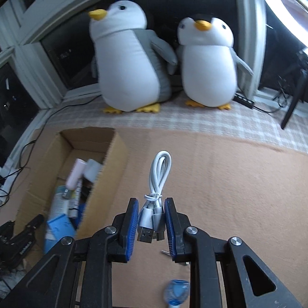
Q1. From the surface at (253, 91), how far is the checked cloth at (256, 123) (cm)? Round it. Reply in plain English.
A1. The surface at (253, 91) and the checked cloth at (256, 123) sit about 10 centimetres from each other.

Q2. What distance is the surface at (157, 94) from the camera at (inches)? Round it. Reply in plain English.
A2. In camera coordinates, the surface at (157, 94) has a depth of 12 inches.

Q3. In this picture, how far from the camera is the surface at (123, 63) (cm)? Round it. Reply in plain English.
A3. From the viewpoint of this photo, the surface at (123, 63) is 25 centimetres away.

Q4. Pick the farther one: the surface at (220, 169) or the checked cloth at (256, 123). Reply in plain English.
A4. Comparing how far the surface at (220, 169) and the checked cloth at (256, 123) are from the camera, the farther is the checked cloth at (256, 123).

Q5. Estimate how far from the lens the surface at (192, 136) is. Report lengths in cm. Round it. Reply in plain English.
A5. The depth of the surface at (192, 136) is 27 centimetres.

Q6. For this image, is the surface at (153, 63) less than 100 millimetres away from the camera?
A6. no

